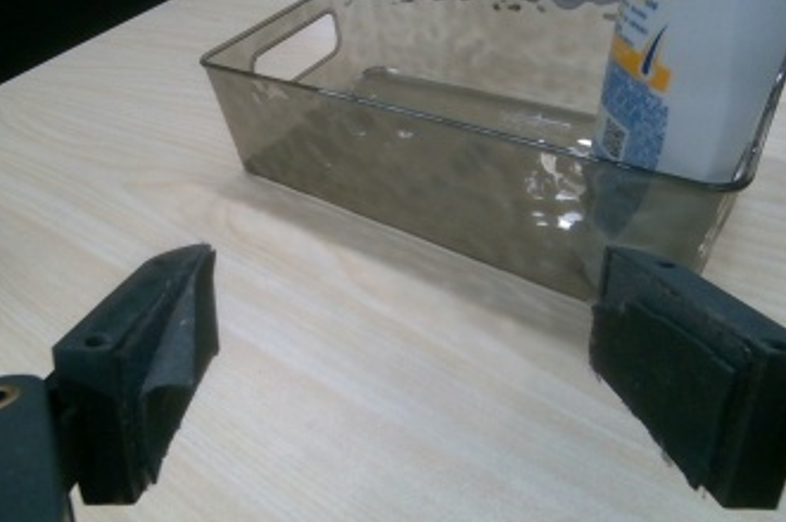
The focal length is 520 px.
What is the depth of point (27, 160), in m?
0.393
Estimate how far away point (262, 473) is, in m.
0.193
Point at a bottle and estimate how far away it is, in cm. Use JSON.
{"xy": [713, 5], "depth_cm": 13.2}
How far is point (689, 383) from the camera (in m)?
0.072
